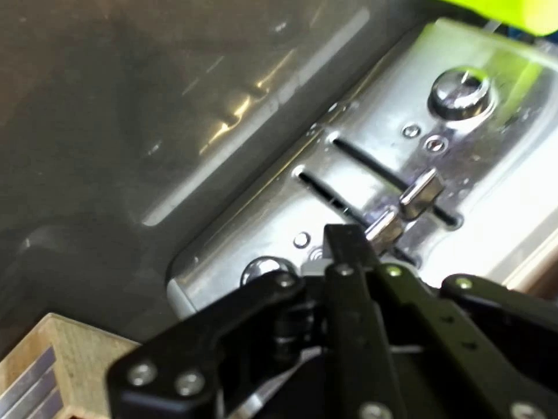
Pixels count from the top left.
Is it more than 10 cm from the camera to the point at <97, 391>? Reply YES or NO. NO.
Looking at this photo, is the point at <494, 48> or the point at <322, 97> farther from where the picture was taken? The point at <322, 97>.
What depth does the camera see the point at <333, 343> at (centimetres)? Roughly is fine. Approx. 9 cm.
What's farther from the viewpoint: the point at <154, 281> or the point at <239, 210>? The point at <154, 281>.
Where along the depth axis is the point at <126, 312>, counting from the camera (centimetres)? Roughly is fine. Approx. 35 cm.
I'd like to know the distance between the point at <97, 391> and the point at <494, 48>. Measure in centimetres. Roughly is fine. Approx. 30 cm.
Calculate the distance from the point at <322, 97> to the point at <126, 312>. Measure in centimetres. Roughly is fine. Approx. 24 cm.
